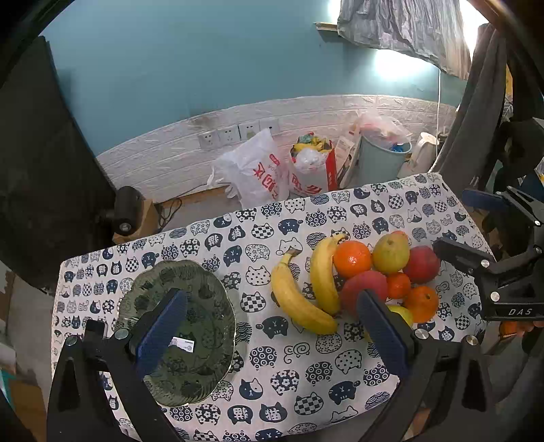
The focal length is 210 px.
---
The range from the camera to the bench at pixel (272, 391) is 22.4cm.
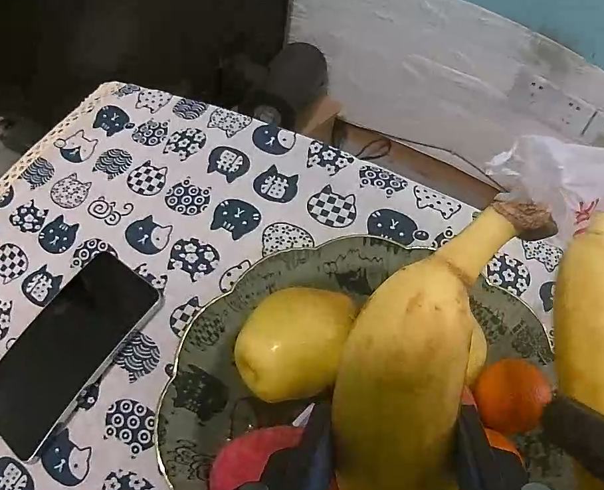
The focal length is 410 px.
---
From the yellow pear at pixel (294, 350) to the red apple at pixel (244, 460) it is 6.6cm.
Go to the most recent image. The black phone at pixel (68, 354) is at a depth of 24.6cm.
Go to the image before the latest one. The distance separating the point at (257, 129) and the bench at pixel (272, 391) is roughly 85.4cm.
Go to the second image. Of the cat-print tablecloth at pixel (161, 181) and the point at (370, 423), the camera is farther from the cat-print tablecloth at pixel (161, 181).
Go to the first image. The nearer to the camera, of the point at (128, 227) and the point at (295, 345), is the point at (295, 345).
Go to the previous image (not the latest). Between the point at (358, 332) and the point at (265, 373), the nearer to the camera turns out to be the point at (265, 373).
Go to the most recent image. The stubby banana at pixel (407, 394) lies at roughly 9.1cm from the camera.
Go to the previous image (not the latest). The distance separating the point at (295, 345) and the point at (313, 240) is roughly 19.1cm.
